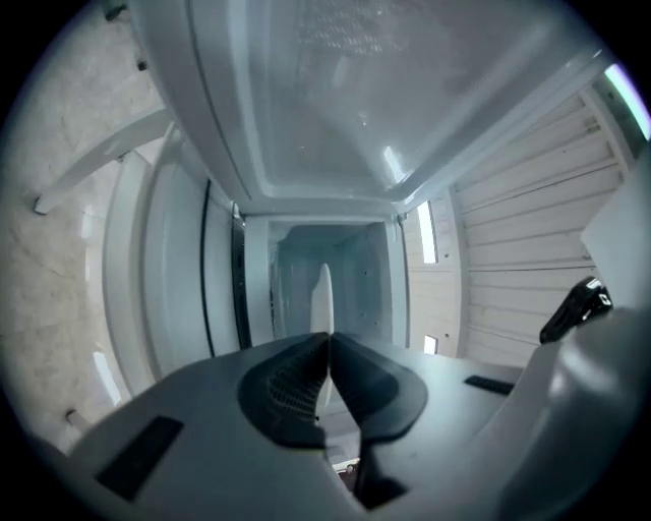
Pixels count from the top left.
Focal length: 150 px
Taking depth into account, the spot at pixel (446, 330) and the spot at pixel (456, 341) are 37.8 centimetres apart.
The estimated distance from the spot at pixel (431, 293) to the spot at pixel (387, 130) is 247.5 centimetres.
The range from the camera to the spot at pixel (293, 288) is 39.7 centimetres.
